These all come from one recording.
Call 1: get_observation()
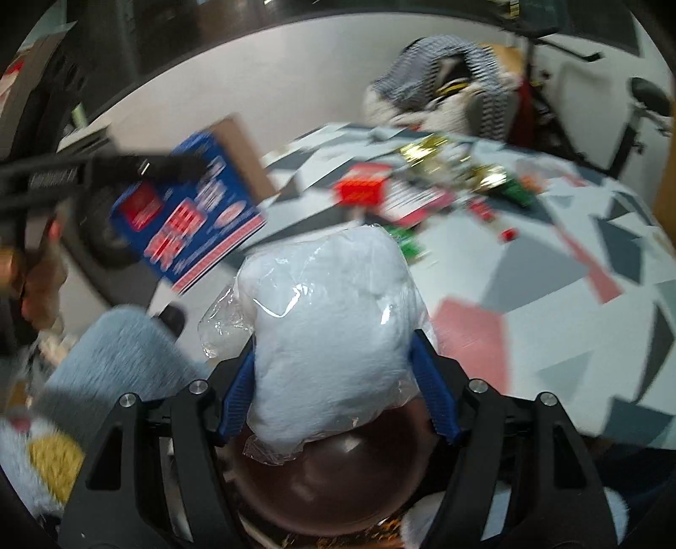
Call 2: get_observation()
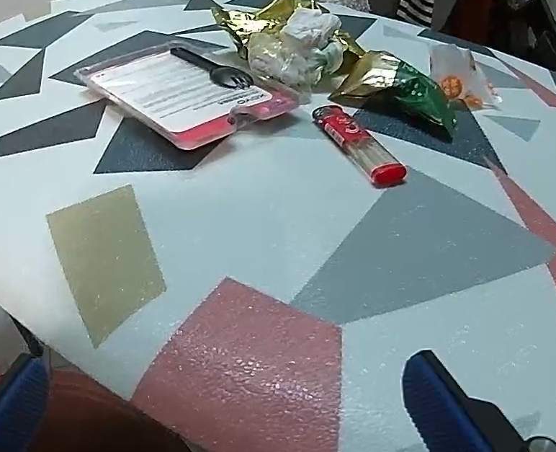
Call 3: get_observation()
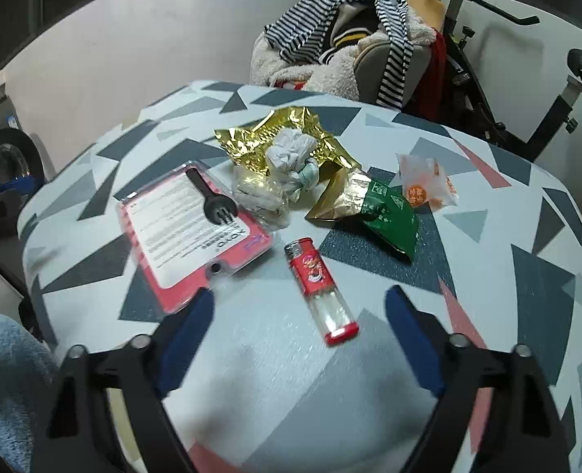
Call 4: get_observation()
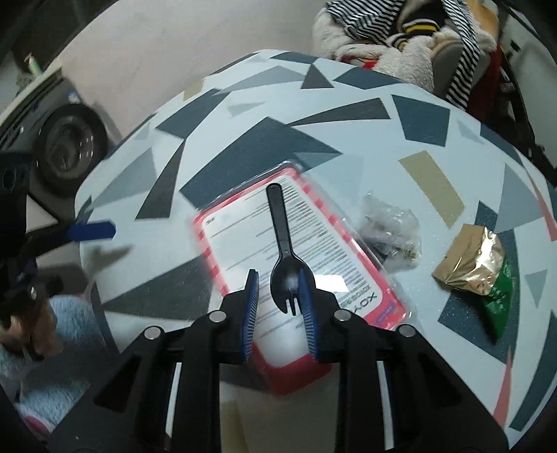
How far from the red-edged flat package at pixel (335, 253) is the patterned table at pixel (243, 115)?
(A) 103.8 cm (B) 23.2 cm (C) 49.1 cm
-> B
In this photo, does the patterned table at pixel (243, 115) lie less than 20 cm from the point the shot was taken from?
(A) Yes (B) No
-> B
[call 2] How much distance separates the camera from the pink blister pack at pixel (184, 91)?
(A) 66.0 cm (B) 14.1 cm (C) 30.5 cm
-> C
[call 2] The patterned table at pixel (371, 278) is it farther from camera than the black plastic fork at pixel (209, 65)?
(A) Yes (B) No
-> B
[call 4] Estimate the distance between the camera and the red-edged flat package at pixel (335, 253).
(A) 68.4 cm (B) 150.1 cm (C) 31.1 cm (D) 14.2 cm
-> D
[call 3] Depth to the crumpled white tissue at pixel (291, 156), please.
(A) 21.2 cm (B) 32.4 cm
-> A
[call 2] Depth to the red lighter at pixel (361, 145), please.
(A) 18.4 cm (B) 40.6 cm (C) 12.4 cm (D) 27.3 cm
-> D
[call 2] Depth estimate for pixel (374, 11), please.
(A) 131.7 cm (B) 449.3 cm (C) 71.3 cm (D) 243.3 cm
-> C
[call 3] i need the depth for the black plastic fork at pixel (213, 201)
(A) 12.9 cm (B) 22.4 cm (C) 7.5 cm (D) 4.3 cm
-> B
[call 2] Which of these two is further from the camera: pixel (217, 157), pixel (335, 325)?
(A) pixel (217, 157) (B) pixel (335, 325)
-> A
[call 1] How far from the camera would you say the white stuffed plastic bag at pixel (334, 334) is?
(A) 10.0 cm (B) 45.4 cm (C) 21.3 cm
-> A
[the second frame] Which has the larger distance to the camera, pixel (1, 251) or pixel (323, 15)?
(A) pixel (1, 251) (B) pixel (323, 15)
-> B
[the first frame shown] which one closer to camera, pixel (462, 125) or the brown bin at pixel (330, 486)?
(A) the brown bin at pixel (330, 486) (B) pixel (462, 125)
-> A
